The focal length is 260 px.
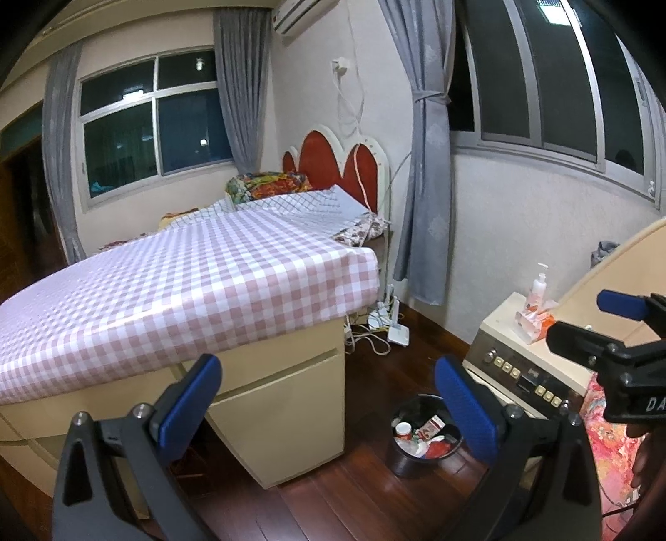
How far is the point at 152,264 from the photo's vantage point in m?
0.401

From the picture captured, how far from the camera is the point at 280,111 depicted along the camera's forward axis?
6.657ft

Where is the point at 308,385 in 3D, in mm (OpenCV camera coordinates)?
(-31, 197, 457)

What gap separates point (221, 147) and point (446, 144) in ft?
7.164

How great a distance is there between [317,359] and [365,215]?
104.8cm

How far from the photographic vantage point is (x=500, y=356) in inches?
23.31

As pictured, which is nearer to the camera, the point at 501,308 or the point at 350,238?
the point at 501,308

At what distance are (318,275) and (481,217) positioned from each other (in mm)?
848

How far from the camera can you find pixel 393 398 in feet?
3.113

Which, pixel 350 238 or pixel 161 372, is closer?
pixel 161 372

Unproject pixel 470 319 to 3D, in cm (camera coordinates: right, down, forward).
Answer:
(67.7, 17.4, 104.0)

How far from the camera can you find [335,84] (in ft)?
4.149

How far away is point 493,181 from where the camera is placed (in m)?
0.756

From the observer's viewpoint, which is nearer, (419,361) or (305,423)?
(305,423)

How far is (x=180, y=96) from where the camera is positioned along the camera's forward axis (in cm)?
165.6

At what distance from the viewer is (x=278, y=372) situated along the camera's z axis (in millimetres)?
410

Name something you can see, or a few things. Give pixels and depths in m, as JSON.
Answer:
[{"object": "red-and-white cup", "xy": [402, 428], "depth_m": 0.692}, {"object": "small carton", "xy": [433, 424], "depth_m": 0.663}, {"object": "black trash bin", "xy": [399, 462], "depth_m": 0.583}]

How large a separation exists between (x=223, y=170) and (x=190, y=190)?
37.7 centimetres
